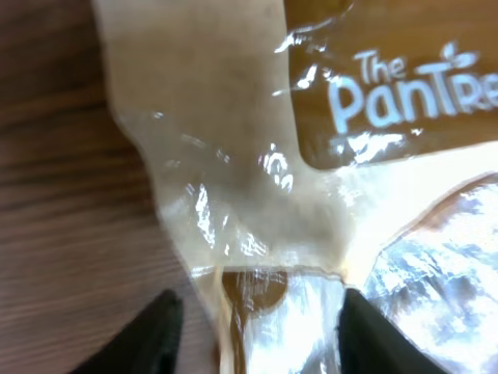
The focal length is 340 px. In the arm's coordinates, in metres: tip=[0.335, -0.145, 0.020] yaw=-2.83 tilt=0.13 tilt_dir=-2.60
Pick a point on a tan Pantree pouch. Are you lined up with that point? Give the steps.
Tan Pantree pouch: at (314, 113)
Where the gripper would land: (243, 253)
Offset right in the picture ≈ 0.022 m
Offset up in the picture ≈ 0.048 m
Picture right, in the arm's axes = (cos(yaw), sin(yaw)) = (cos(-2.83), sin(-2.83)) = (-0.952, -0.307)
Picture up, in the arm's axes = (-sin(yaw), cos(yaw)) = (0.307, -0.952)
Move = offset right * picture right + offset up * picture up = 0.022 * (-0.952, -0.307) + 0.048 * (0.307, -0.952) = (-0.006, -0.052) m
Target = tip + move = (0.335, -0.145) + (-0.006, -0.052) = (0.329, -0.197) m
Length of the move = sqrt((-0.006)^2 + (-0.052)^2) = 0.052 m
Lined up (within 0.02 m)? 0.052 >= 0.02, so no
